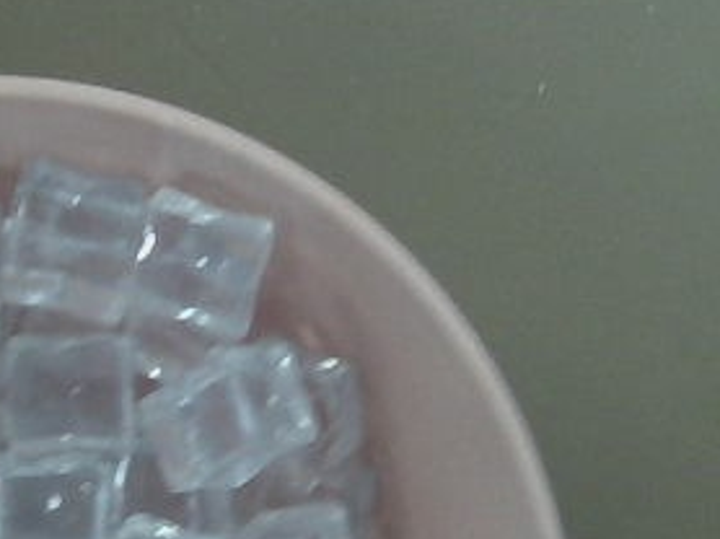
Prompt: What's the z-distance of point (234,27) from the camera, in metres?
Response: 0.322 metres

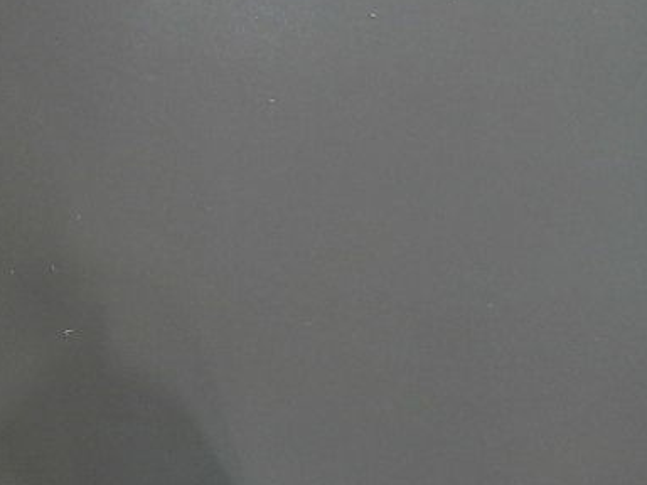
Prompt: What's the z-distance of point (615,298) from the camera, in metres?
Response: 0.356 metres

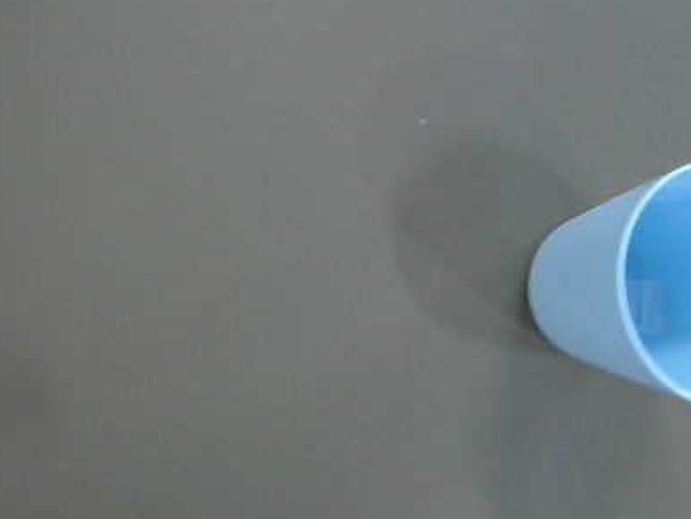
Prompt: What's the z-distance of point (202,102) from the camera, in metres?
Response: 0.305 metres

